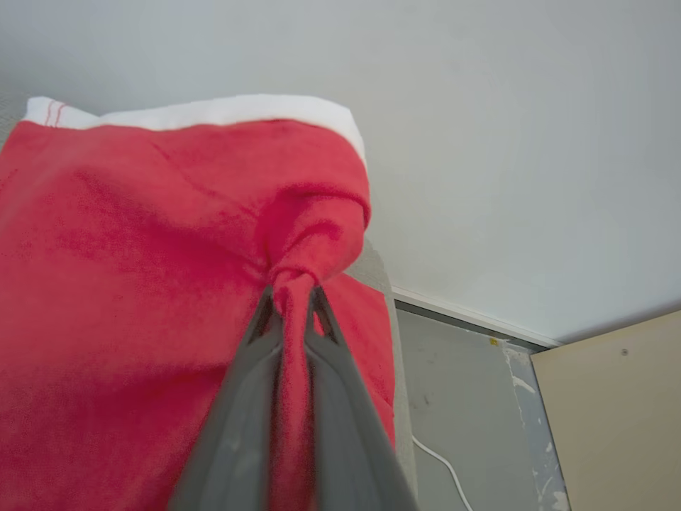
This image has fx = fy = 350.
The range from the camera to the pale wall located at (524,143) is 0.417 m.
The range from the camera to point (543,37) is 0.334 m.
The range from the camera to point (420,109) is 0.387 m.
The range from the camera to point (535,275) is 0.603 m.
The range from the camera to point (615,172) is 0.439 m.
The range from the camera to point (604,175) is 0.445 m.
